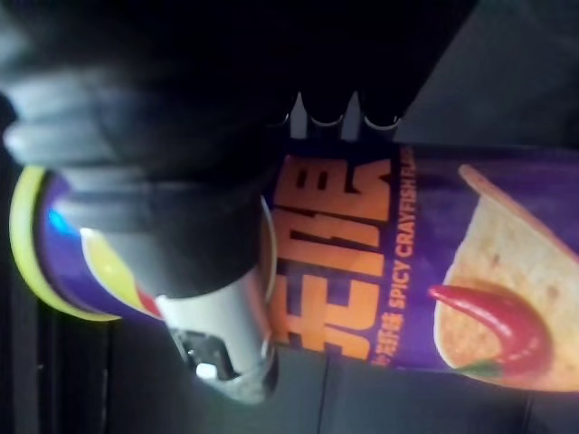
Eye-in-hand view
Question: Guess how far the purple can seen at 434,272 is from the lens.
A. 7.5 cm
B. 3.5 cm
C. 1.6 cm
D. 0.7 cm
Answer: A.

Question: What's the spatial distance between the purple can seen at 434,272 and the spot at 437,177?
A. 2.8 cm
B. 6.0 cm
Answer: A.

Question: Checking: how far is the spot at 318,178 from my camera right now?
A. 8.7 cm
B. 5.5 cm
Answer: A.

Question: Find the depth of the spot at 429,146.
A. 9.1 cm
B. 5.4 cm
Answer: A.

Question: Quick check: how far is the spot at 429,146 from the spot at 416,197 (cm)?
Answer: 2.4 cm

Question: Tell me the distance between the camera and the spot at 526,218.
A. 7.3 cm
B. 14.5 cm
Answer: A.

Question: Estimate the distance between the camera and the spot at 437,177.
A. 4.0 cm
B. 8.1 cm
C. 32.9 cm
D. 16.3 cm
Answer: B.

